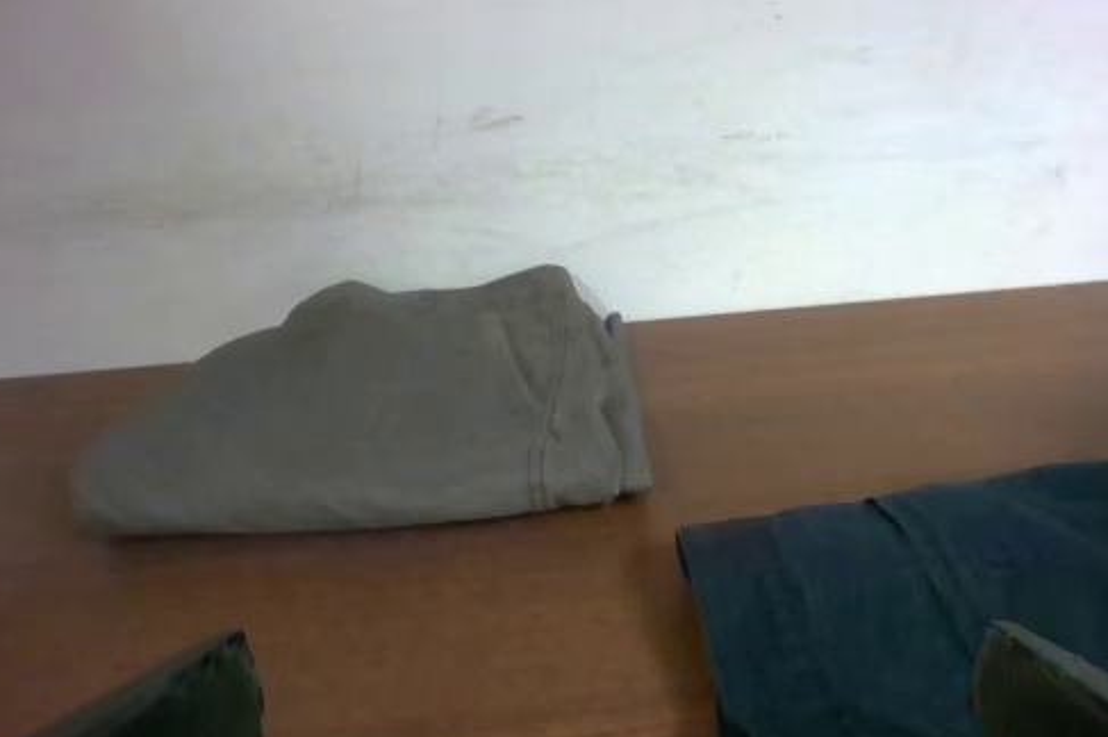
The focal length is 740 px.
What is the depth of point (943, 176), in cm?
59.8
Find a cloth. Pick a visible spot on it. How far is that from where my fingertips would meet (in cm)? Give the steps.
Where the fingertips would meet: pixel (613, 668), depth ≈ 9.5 cm
Cloth: pixel (424, 406), depth ≈ 46.2 cm
Ahead = object depth − fingertip depth = 46.2 − 9.5 = 36.7 cm
Right of the fingertips ≈ -12.2 cm
Down from the fingertips ≈ -3.5 cm
Straight-line distance = √(ahead² + right² + down²) = √(36.7² + (-12.2)² + (-3.5)²) = 38.8 cm
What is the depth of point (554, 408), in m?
0.449
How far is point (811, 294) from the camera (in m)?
0.636
